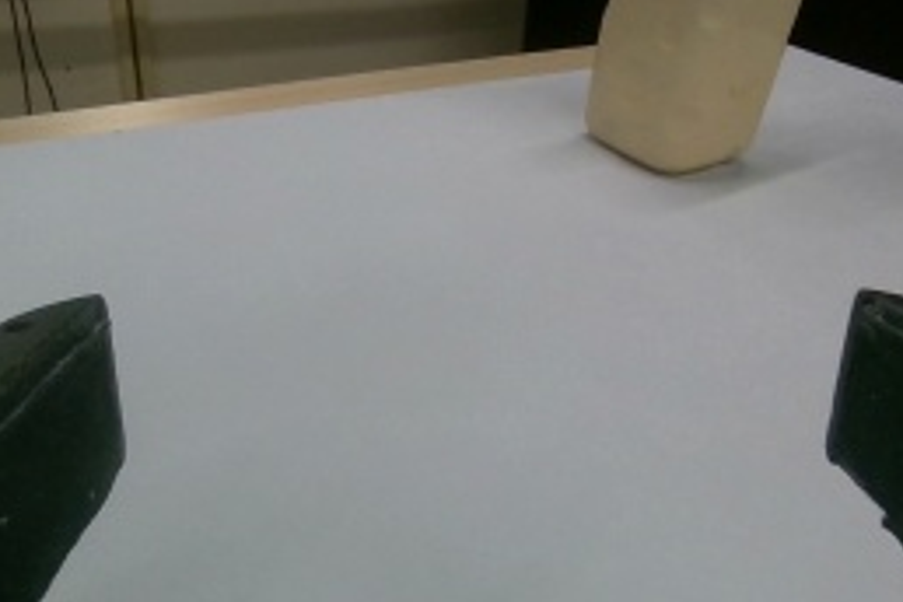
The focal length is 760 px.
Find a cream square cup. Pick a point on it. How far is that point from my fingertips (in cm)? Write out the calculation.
Where the fingertips would meet: pixel (464, 324), depth ≈ 11.4 cm
Cream square cup: pixel (694, 26), depth ≈ 38.5 cm
Ahead = object depth - fingertip depth = 38.5 - 11.4 = 27.1 cm
Right of the fingertips ≈ 14.0 cm
Down from the fingertips ≈ -13.4 cm
Total distance = √(ahead² + right² + down²) = √(27.1² + 14.0² + (-13.4)²) = 33.3 cm
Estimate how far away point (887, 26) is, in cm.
100.9
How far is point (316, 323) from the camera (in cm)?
29.5
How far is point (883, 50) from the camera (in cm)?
102.2
